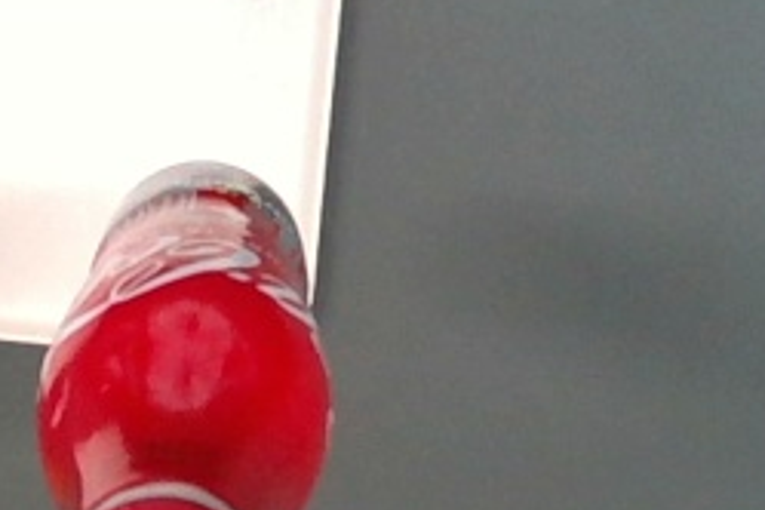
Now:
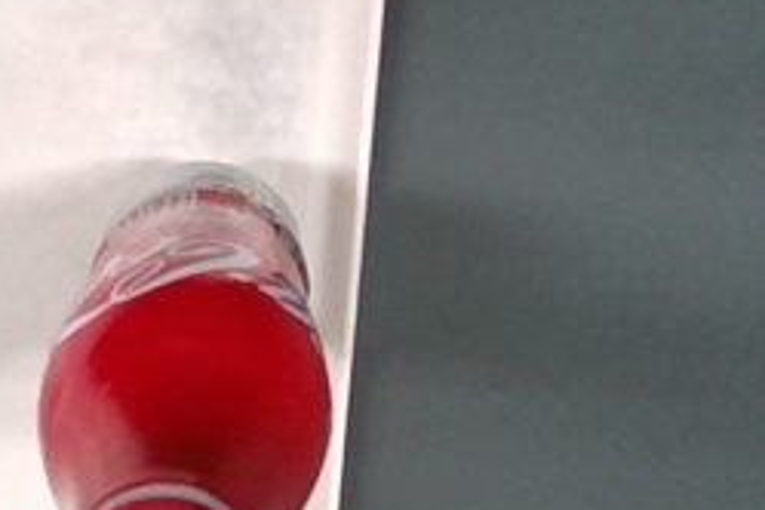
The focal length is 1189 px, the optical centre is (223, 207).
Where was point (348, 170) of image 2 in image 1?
out of view
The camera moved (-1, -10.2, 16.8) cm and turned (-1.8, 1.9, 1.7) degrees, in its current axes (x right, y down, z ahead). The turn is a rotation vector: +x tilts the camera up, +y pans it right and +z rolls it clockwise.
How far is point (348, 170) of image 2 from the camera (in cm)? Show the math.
In image 1: out of view, so can't triangulate
Depth ≈ 33.8 cm
